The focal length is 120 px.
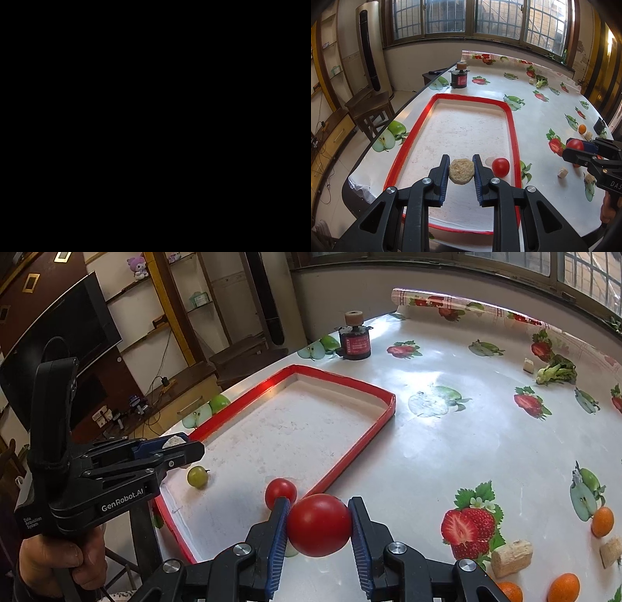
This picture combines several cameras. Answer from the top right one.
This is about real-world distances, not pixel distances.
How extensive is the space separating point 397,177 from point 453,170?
13.6 centimetres

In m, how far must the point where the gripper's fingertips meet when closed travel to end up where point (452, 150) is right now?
0.102

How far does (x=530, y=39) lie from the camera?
1.000 m

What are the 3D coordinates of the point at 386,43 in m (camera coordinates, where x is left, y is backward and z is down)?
(1.196, -1.290, -1.350)

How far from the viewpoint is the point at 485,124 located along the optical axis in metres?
0.285

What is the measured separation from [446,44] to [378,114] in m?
1.286

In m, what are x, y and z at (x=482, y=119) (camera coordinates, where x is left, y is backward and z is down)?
(-0.055, -0.295, -0.018)

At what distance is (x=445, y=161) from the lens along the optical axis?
108mm

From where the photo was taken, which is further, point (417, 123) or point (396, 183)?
point (417, 123)

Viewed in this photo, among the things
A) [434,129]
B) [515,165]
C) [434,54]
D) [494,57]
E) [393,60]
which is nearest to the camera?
[515,165]

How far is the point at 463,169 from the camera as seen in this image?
100 mm

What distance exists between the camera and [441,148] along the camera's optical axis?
23.3 cm

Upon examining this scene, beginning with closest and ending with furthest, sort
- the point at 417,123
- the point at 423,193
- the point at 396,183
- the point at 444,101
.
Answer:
the point at 423,193
the point at 396,183
the point at 417,123
the point at 444,101

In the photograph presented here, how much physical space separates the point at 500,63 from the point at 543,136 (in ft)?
1.635

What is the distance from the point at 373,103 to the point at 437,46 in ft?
3.410

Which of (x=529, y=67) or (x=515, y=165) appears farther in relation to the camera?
(x=529, y=67)

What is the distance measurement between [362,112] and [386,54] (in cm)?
129.9

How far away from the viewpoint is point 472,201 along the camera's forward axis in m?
0.163

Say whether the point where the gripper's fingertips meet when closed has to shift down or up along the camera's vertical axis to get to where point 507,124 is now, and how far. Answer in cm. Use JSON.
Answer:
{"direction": "up", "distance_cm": 4.2}

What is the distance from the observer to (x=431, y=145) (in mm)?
237

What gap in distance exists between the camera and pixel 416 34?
133.8cm

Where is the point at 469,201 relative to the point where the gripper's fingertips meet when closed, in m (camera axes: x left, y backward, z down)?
(-0.014, -0.032, 0.083)

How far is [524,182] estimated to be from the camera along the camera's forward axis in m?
0.183

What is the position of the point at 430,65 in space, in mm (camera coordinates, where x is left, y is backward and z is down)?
(415, -1475, -858)

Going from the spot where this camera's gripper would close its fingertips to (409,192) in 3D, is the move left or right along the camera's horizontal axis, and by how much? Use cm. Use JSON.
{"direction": "left", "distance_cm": 3.6}

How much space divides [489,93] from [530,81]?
0.283 metres

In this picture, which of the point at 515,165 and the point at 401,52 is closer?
the point at 515,165
